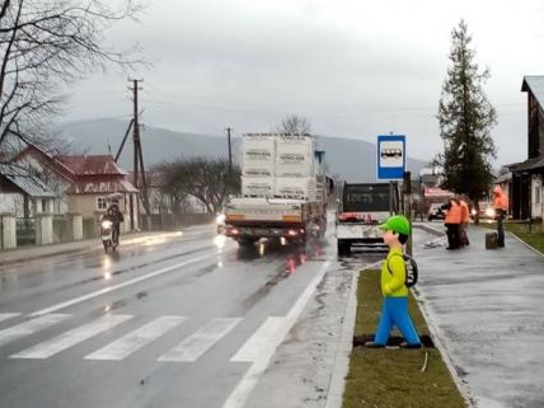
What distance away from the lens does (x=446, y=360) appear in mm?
7621

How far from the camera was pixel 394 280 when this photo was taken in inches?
312

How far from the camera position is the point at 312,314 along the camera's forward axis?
37.7ft

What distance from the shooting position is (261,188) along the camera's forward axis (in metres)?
28.2

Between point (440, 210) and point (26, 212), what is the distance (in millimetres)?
34329

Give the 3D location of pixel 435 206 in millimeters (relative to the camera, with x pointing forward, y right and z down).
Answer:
(74295, 15881, 247)

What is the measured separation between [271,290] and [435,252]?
372 inches

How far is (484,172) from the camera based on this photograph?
49937 millimetres

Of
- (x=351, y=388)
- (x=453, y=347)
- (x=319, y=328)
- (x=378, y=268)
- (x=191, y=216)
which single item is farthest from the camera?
(x=191, y=216)

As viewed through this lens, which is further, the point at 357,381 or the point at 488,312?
the point at 488,312

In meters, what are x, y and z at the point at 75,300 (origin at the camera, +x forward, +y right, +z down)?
(13.47, -3.45, 1.70)

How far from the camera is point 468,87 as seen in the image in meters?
50.9

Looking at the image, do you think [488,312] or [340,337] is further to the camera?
[488,312]

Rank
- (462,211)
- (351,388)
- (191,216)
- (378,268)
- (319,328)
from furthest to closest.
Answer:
(191,216) > (462,211) > (378,268) > (319,328) > (351,388)

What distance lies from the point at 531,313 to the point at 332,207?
42.9 metres

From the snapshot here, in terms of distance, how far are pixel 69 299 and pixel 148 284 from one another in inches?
105

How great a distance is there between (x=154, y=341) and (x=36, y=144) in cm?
2665

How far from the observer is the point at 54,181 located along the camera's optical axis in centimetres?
7357

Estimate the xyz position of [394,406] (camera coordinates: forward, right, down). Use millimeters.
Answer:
(5945, 954, 1571)

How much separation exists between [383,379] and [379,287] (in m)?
7.48

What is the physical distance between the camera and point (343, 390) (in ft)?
21.1

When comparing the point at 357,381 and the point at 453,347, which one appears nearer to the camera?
the point at 357,381

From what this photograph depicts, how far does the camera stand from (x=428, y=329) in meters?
9.53
